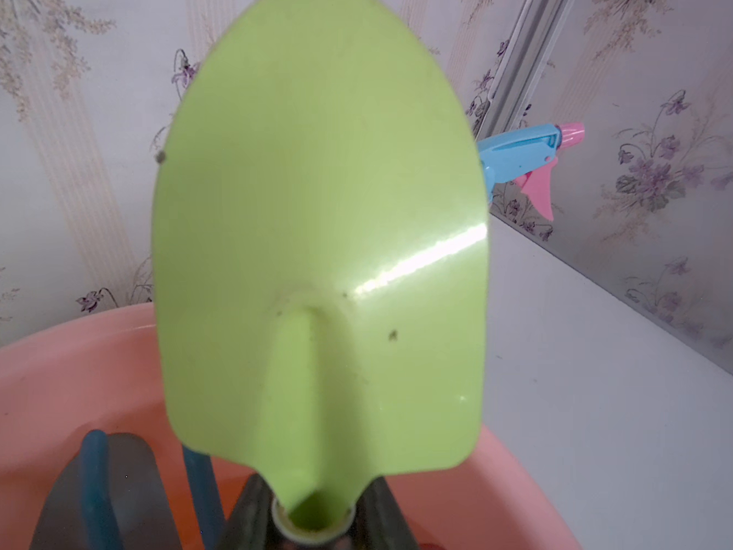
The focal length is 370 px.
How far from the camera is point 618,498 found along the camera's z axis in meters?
0.317

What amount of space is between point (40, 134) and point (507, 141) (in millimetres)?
305

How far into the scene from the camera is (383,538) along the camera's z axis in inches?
2.40

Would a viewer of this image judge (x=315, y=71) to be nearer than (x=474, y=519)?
Yes

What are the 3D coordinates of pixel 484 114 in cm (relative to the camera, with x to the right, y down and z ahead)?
(17.3, -22.7, 58.8)

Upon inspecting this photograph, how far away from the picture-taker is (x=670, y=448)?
0.360 meters

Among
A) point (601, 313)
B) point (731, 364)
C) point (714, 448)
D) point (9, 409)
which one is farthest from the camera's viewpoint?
point (731, 364)

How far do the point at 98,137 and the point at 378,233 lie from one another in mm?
265

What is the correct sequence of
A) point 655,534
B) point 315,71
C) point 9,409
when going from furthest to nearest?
point 655,534 > point 9,409 > point 315,71

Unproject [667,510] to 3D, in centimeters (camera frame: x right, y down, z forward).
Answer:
(23.3, 17.3, 32.0)

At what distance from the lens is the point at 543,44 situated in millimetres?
531

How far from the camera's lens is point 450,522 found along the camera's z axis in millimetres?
127

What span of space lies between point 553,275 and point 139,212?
0.474m

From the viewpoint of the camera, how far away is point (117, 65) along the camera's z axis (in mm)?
224

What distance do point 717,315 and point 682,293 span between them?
0.040 metres

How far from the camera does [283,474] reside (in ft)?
0.237

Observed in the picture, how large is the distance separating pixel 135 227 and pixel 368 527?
1.001 ft

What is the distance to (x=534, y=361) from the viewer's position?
0.396 meters

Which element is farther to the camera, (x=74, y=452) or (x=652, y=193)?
(x=652, y=193)

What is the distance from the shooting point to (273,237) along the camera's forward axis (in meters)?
0.070

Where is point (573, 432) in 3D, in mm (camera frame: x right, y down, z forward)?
(178, 130, 349)

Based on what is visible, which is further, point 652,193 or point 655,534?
point 652,193

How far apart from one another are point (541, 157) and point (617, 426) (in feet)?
0.815
